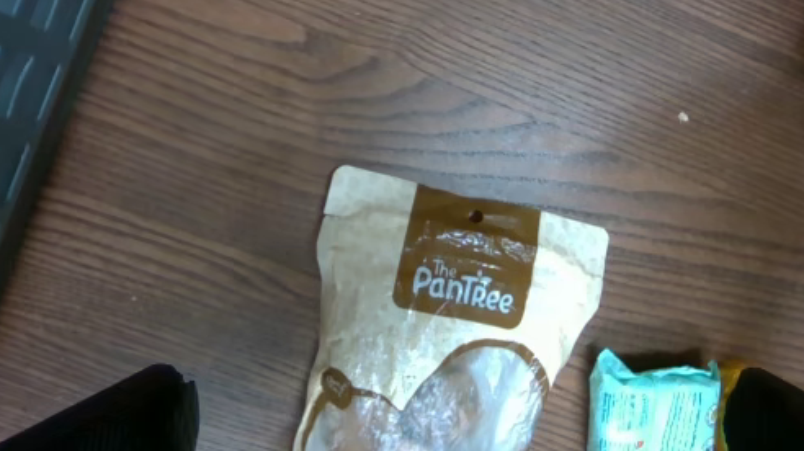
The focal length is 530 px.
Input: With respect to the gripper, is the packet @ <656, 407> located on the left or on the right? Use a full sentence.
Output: The side of the gripper that the packet @ <656, 407> is on is the right.
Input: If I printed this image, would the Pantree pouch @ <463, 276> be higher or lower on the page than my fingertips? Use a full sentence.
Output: The Pantree pouch @ <463, 276> is higher in the image.
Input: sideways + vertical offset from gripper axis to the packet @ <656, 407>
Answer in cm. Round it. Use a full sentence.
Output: The sideways and vertical offset from the gripper's axis to the packet @ <656, 407> is 12 cm to the right and 15 cm down.
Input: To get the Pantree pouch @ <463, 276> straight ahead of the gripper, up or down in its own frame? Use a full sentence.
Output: For pointing at the Pantree pouch @ <463, 276>, the required vertical shift in the gripper's frame is down.
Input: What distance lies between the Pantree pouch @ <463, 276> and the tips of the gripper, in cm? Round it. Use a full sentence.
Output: Measured at the fingertips, my distance to the Pantree pouch @ <463, 276> is 17 cm.
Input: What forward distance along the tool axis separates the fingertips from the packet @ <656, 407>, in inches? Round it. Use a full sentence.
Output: For the fingertips to be even with the packet @ <656, 407>, the arm must advance 6 in.
